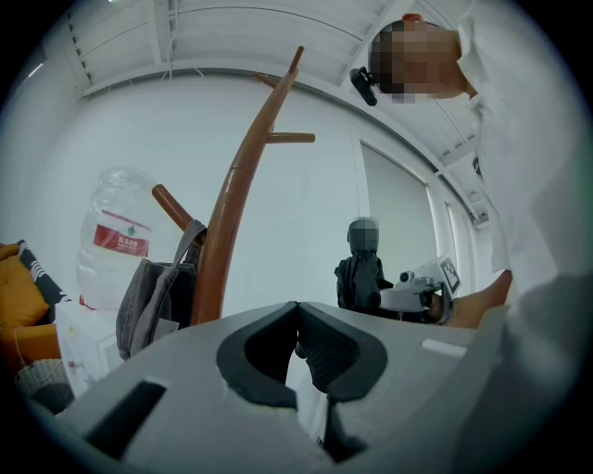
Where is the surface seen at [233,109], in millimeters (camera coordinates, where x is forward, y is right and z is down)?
(748, -449, -879)

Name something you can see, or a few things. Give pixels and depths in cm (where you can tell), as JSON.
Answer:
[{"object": "grey bag", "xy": [153, 296]}, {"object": "coat stand", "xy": [236, 212], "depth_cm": 14.3}, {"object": "big water bottle", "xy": [117, 244]}]

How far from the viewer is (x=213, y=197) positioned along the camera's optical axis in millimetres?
577

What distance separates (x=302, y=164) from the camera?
2.549 feet

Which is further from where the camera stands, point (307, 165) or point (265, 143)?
point (307, 165)

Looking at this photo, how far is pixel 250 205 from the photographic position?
0.623 m

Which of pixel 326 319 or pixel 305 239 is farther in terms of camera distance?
pixel 305 239

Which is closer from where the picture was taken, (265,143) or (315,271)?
(265,143)

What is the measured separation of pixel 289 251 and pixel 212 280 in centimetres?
51.0

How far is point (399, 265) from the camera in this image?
1029 mm

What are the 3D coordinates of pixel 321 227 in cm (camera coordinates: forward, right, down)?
(70.2, 12.4, -3.2)

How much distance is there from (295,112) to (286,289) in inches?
49.40

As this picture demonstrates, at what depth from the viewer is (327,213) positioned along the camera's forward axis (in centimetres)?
73.6

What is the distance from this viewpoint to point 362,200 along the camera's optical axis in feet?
2.789

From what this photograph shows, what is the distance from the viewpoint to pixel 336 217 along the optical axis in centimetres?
75.0

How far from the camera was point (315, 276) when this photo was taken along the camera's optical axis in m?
0.627

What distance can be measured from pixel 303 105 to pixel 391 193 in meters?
1.193

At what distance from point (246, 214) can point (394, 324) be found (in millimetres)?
628
